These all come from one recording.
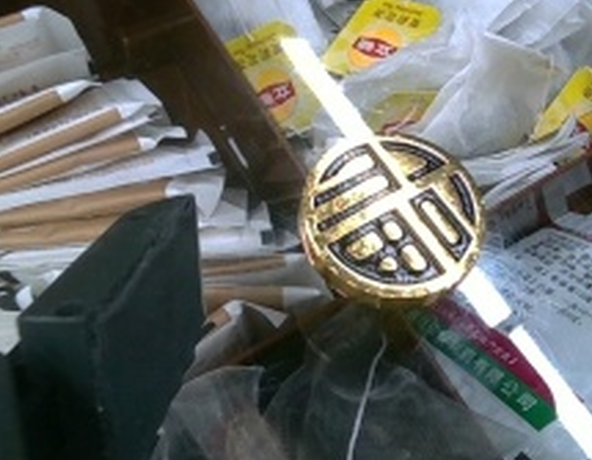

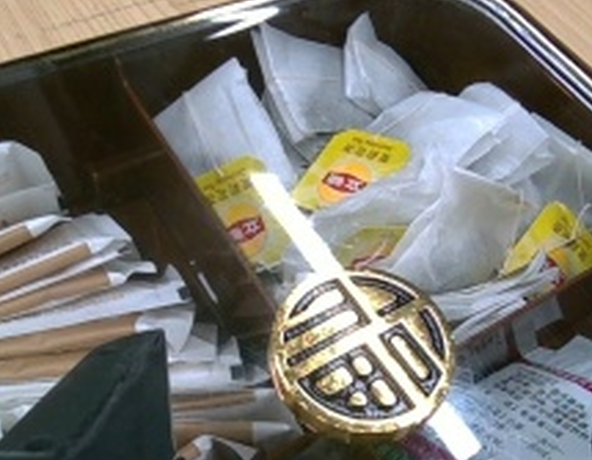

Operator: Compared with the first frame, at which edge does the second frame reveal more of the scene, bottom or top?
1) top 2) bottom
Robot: 1
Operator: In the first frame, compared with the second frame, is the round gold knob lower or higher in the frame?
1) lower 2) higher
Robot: 2
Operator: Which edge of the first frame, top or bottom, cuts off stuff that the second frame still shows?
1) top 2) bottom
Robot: 1
